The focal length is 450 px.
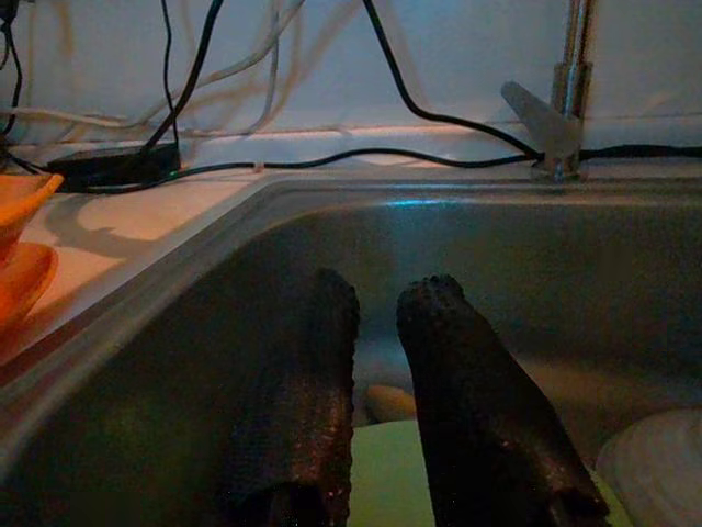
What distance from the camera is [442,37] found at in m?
0.38

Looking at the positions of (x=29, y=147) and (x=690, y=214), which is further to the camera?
(x=29, y=147)

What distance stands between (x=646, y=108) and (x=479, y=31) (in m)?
0.16

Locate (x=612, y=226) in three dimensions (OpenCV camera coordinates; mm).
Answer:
(193, -22, 323)

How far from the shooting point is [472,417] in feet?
0.20

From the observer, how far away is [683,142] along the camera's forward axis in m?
0.37

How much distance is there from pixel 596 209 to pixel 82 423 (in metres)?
0.34

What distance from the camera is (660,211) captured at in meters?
0.31

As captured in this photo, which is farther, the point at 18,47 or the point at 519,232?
the point at 18,47

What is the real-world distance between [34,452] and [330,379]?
0.15 metres

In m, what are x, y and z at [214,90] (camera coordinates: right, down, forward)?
(-0.144, -0.174, 0.458)

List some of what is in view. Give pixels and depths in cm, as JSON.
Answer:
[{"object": "pale dish", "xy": [658, 460], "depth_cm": 27.3}]

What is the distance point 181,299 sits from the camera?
25.3 centimetres

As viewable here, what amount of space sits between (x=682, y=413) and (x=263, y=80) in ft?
1.47

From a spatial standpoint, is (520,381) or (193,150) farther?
(193,150)

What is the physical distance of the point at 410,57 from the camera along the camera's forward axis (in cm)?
39.3

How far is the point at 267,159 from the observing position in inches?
18.49

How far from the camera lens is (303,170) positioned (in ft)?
1.49
